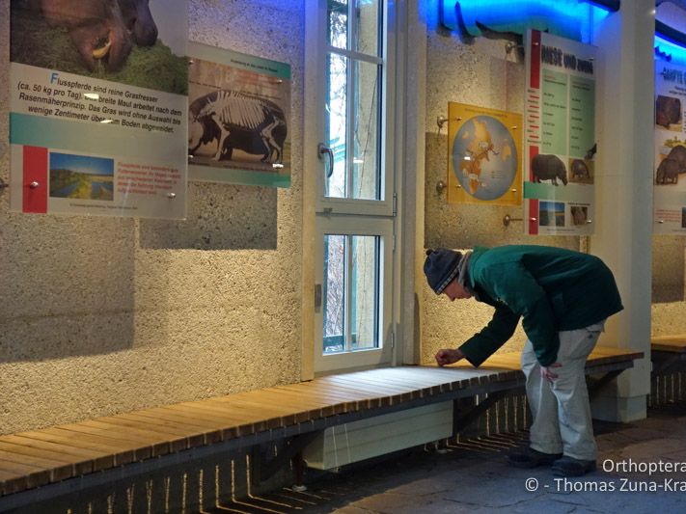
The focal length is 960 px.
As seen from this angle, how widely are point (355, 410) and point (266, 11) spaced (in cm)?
219

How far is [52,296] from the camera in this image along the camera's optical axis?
13.8 ft

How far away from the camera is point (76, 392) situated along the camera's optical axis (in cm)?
431

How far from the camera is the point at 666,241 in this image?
27.3 ft

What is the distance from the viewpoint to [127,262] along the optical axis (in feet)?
14.9

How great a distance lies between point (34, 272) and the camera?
4139 millimetres

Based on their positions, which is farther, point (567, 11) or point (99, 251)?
point (567, 11)

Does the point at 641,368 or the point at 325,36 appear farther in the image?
the point at 641,368

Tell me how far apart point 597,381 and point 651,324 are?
47.3 inches

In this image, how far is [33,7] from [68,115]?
0.47m

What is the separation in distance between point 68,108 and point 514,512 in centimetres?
279

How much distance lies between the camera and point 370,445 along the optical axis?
5204 mm

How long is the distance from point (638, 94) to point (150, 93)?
4183 millimetres

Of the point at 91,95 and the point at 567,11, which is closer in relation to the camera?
the point at 91,95

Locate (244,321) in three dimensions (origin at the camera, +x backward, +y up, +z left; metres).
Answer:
(-5.13, -0.34, 0.52)

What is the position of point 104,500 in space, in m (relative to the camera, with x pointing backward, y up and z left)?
(-4.29, -1.08, 1.06)

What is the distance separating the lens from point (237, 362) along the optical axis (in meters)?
5.09

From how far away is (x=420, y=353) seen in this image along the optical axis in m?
6.25

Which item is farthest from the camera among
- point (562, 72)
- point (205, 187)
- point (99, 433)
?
point (562, 72)

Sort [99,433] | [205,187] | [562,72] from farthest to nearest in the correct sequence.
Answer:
[562,72] → [205,187] → [99,433]

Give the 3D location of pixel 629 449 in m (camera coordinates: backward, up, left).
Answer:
(-6.16, -1.23, -1.83)

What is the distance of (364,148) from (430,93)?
2.24 ft

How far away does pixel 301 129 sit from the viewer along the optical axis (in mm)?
5433
